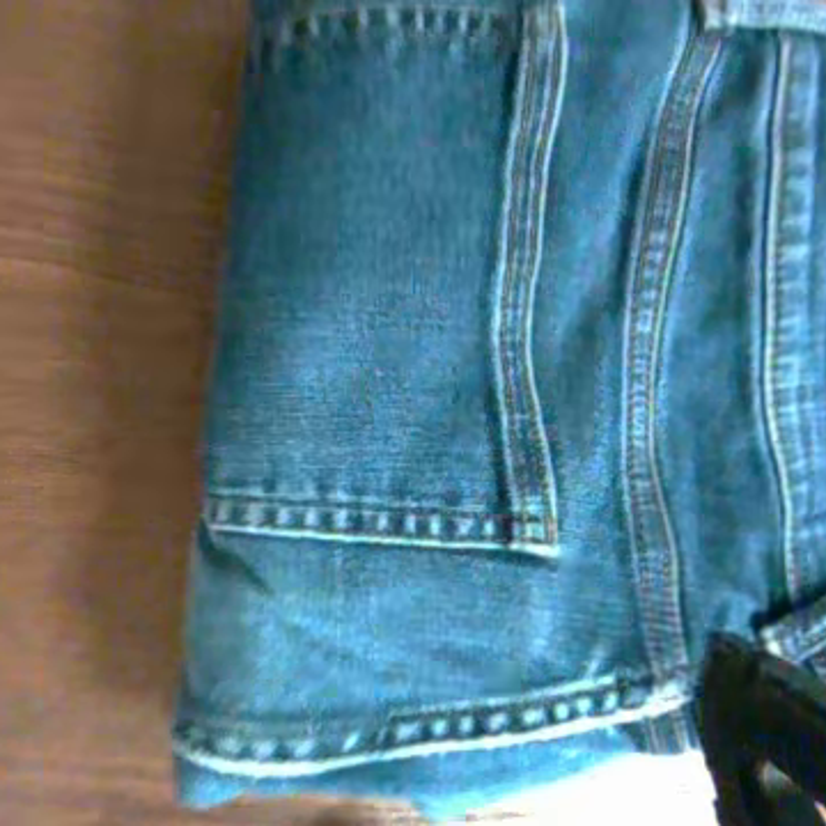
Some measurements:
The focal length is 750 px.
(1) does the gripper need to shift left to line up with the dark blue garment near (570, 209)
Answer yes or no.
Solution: No
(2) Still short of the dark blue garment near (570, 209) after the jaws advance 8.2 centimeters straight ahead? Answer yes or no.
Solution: Yes
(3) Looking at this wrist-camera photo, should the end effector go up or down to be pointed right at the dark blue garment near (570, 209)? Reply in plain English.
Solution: Direction: up.
